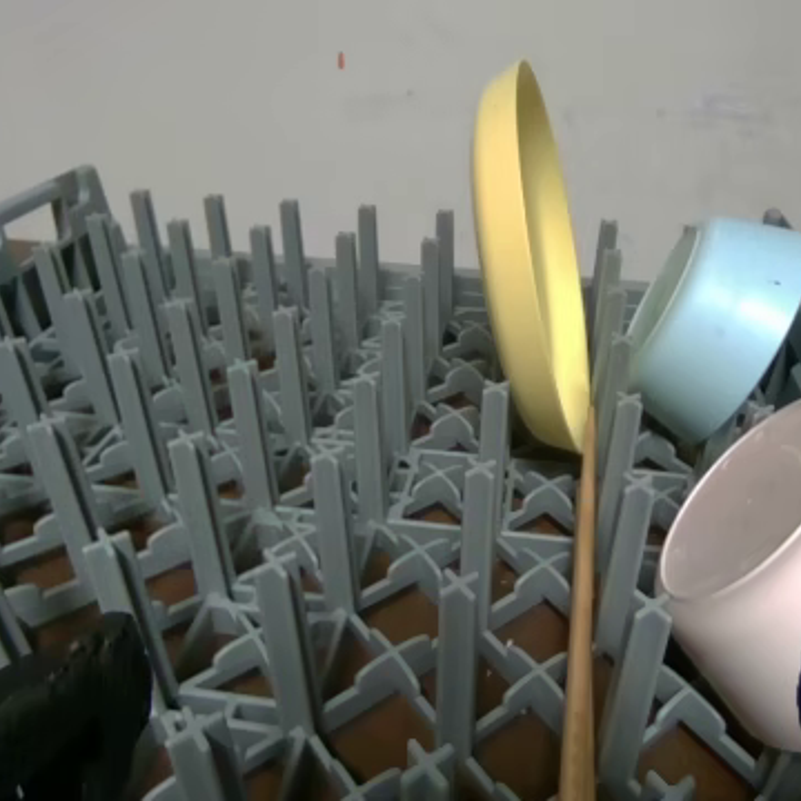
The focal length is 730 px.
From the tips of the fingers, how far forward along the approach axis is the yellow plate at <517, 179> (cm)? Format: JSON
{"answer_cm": 21.2}
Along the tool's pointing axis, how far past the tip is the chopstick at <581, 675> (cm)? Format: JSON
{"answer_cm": 10.6}
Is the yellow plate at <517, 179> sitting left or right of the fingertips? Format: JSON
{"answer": "right"}
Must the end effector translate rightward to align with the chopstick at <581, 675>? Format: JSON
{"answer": true}
